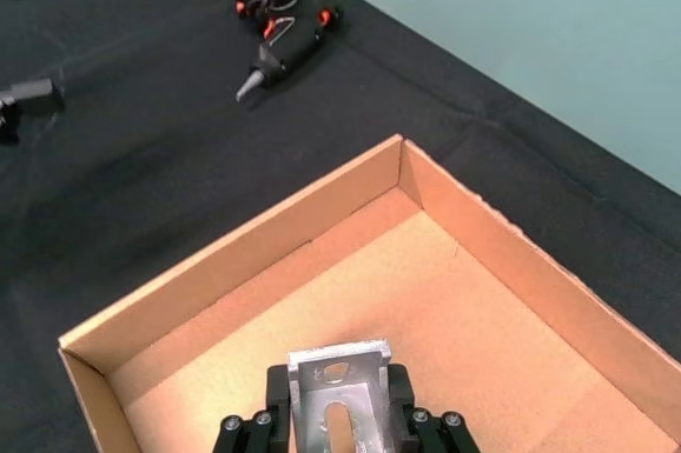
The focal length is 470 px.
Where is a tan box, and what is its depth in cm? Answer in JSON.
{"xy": [383, 250], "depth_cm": 26.0}
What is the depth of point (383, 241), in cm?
26.3
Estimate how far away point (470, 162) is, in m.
0.29
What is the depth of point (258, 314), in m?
0.24
